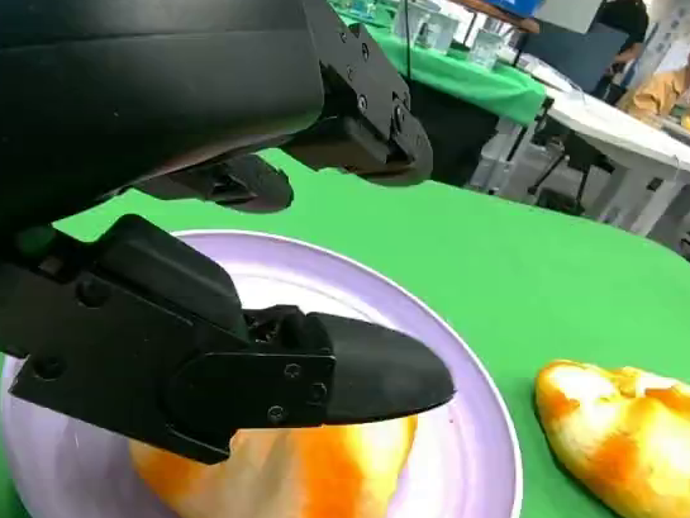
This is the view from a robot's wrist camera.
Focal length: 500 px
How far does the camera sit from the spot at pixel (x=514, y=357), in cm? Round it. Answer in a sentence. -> The distance from the camera to the spot at pixel (x=514, y=357) is 30 cm.
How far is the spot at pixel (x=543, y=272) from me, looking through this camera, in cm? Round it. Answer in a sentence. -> Along the camera's viewing axis, the spot at pixel (x=543, y=272) is 42 cm out.
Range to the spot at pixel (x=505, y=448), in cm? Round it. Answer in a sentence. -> The camera is separated from the spot at pixel (x=505, y=448) by 20 cm.
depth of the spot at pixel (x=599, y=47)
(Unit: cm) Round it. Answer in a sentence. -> Measured from the camera, the spot at pixel (x=599, y=47) is 149 cm away.
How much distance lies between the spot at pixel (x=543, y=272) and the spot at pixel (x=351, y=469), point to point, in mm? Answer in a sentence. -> The straight-line distance between the spot at pixel (x=543, y=272) and the spot at pixel (x=351, y=469) is 321 mm.
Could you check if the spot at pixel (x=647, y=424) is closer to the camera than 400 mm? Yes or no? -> Yes.
